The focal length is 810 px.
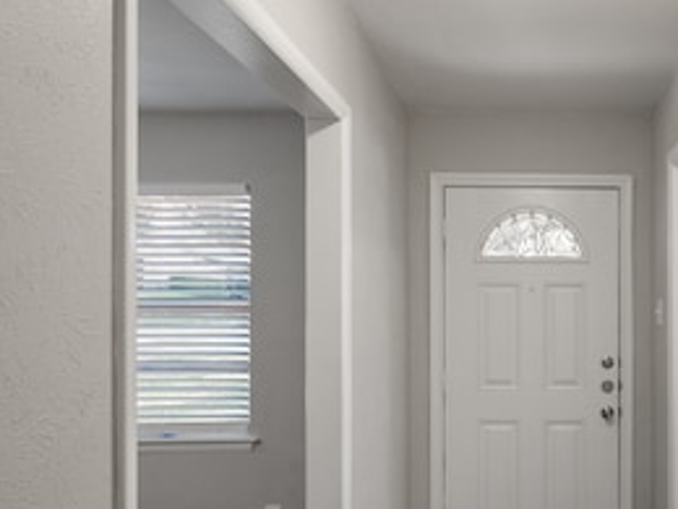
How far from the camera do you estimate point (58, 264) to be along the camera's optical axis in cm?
115

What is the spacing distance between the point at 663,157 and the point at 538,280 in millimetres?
868

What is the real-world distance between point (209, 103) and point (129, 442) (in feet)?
9.96

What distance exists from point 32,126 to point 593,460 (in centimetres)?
338

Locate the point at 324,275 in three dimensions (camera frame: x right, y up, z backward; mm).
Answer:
(-31, -73, -2685)

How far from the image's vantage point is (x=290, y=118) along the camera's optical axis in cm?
425

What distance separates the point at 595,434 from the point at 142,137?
2704mm

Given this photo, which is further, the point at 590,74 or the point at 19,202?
the point at 590,74

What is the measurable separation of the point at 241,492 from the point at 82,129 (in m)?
3.24

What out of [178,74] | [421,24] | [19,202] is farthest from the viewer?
[178,74]

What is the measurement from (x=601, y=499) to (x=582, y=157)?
1727mm

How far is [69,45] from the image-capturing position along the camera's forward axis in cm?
120

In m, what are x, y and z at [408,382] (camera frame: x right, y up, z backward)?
(0.35, -0.63, -3.96)

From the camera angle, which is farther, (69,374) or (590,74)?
(590,74)

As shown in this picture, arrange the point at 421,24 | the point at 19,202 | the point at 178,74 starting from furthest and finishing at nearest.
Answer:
the point at 178,74
the point at 421,24
the point at 19,202

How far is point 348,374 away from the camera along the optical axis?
106 inches

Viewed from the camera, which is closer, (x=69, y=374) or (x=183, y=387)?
(x=69, y=374)

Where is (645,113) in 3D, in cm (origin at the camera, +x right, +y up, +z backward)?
(154, 71, -390)

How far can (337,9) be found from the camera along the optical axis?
8.96ft

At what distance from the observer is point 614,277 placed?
12.7 ft

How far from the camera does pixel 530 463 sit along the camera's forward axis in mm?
3886

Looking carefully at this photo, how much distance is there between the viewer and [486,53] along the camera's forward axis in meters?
3.19

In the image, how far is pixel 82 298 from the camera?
1.20 metres
